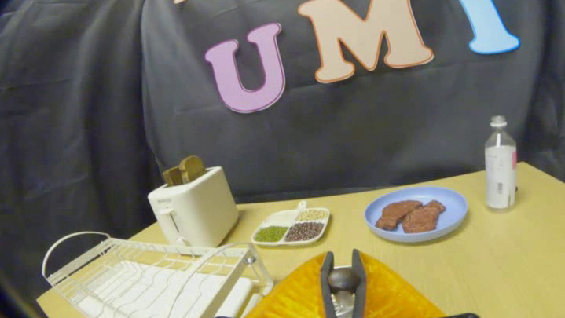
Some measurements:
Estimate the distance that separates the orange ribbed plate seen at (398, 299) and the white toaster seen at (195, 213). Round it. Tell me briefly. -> 46cm
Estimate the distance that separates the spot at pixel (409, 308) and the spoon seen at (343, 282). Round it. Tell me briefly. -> 4cm
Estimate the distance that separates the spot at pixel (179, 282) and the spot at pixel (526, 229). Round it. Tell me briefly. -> 59cm
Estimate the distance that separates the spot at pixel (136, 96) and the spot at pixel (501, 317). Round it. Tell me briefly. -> 124cm
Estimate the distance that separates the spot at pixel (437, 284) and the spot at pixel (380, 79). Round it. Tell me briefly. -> 59cm
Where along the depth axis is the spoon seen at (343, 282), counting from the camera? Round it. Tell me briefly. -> About 10cm from the camera.
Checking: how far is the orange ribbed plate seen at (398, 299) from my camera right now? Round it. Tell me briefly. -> About 8cm.
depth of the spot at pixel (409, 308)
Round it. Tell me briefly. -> Its depth is about 7cm.
